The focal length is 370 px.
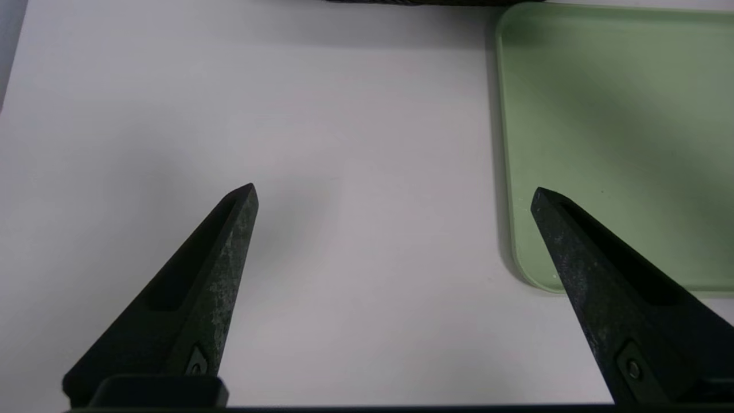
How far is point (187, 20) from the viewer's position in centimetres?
33.9

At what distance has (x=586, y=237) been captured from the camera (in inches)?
3.83

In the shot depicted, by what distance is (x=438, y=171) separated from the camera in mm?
316

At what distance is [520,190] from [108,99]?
0.363 m

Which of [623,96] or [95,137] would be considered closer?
[95,137]

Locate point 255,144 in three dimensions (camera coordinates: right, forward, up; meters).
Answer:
(-0.094, 0.313, 0.055)

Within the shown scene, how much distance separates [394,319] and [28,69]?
0.380m

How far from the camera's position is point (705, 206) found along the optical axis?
0.318 m

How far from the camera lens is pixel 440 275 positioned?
0.295 m

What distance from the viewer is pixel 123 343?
0.216ft

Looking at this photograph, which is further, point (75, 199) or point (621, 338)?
point (75, 199)

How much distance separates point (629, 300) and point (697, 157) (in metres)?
0.355

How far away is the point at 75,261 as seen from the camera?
0.931 feet

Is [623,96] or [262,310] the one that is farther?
[623,96]

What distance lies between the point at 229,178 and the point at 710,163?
0.423m

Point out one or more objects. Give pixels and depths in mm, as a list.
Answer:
- pale green tray (619, 115): 335 mm

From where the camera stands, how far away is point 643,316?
73 mm

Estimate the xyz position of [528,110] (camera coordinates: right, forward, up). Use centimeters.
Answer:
(14.6, 33.1, 8.8)
